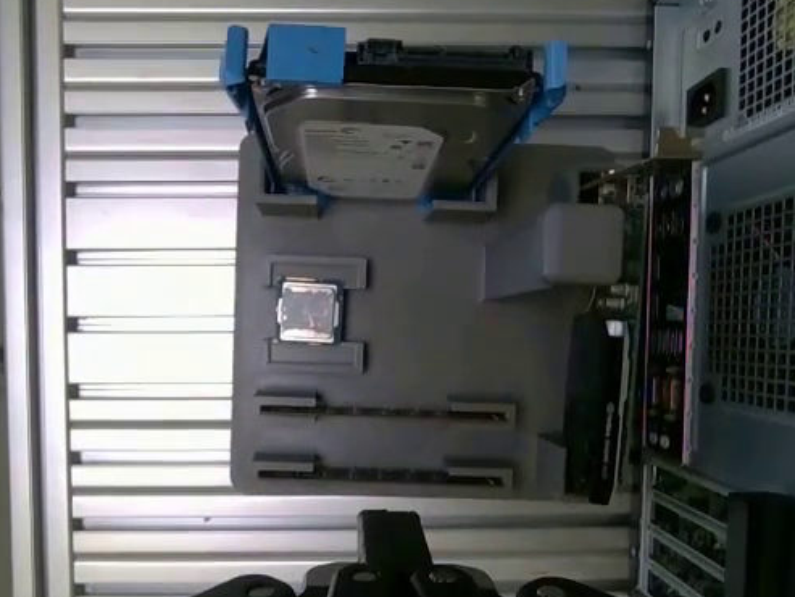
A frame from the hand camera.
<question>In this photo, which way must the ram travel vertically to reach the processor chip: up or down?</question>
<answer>up</answer>
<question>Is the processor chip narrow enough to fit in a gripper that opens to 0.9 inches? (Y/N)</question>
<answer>N</answer>
